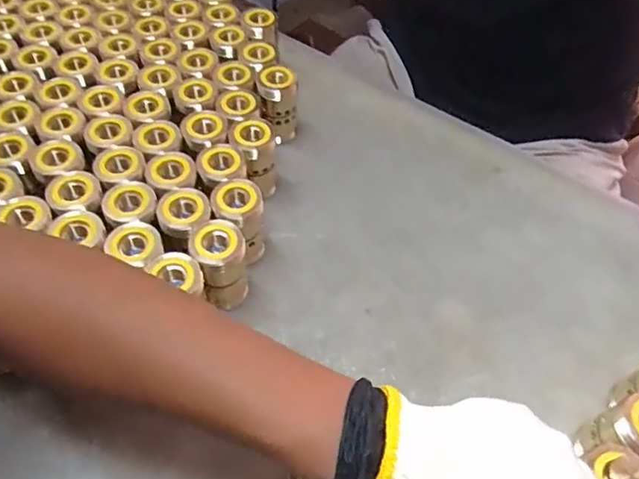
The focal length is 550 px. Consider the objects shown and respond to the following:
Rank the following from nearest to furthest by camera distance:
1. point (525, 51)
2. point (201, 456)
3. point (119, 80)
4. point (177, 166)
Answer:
point (201, 456), point (177, 166), point (119, 80), point (525, 51)

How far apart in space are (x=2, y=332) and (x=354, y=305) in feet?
0.878

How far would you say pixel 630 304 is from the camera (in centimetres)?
47.9

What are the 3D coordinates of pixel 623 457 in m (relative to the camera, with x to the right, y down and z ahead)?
(0.174, 0.125, 0.327)

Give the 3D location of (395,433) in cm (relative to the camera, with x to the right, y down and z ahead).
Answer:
(3.5, 8.9, 25.9)

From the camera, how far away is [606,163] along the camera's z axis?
2.534ft

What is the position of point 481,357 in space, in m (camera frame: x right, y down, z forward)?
(0.126, 0.092, 0.439)

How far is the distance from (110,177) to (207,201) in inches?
3.23

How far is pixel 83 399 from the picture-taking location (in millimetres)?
402

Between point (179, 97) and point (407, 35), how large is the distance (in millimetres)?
391

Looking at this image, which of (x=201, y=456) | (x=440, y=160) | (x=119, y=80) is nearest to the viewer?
(x=201, y=456)

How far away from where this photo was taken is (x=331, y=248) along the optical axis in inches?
19.43

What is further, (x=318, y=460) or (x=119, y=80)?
(x=119, y=80)

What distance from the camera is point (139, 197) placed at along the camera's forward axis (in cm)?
42.3

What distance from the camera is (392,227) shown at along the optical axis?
510 mm

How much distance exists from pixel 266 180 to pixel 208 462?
239mm

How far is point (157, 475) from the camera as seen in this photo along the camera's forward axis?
1.210 feet

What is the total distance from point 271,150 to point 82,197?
0.523ft

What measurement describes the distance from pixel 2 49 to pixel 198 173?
25.2 centimetres

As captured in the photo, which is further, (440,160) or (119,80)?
(440,160)

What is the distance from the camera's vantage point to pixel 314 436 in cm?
25.3

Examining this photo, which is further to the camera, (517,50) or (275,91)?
(517,50)

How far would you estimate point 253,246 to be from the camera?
0.455 metres
